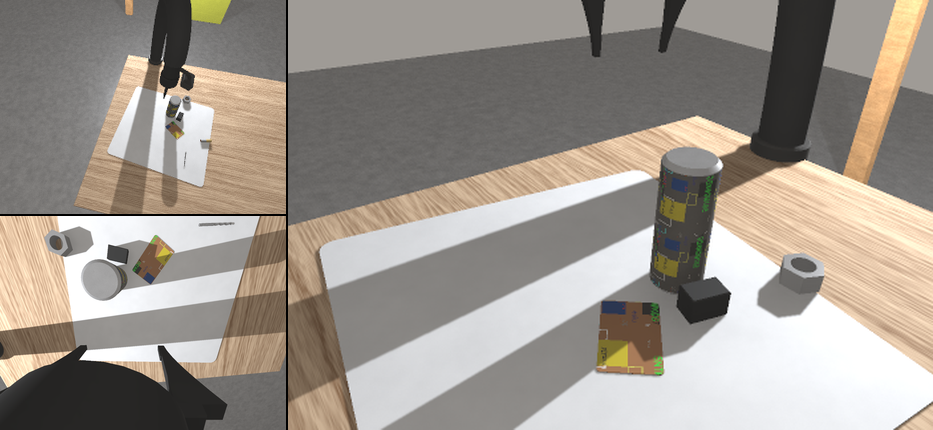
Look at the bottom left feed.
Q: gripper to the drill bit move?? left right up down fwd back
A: 6.4 in to the right / 6.4 in up / 8.4 in forward
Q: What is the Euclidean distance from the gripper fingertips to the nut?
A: Approximately 11.1 in
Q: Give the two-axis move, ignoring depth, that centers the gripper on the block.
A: 1.2 in to the left / 4.0 in up
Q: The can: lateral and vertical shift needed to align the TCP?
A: 1.3 in to the left / 2.2 in up
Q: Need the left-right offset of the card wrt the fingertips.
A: 1.6 in to the right
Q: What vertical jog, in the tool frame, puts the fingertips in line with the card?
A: 3.8 in up
